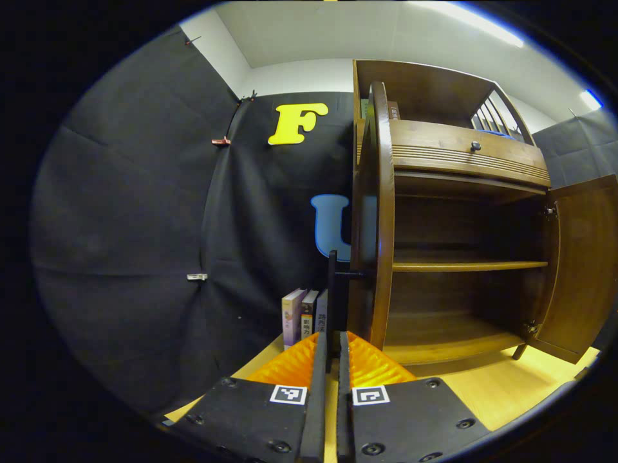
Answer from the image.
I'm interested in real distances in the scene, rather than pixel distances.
<question>How much is the distance from the point at <351, 165> to the point at <438, 373>?</question>
<answer>~97.4 centimeters.</answer>
<question>How much is the distance from the point at <235, 196> to the point at <398, 219>?</question>
<answer>~75.5 centimeters.</answer>
<question>How much is the distance from the point at <308, 257> to the point at <282, 98>?</question>
<answer>~107.3 centimeters.</answer>
<question>Distance of the point at <235, 196> from the lens?</question>
<answer>~95.9 centimeters.</answer>
<question>Say the depth of the point at <282, 98>.</question>
<answer>~100.6 centimeters.</answer>
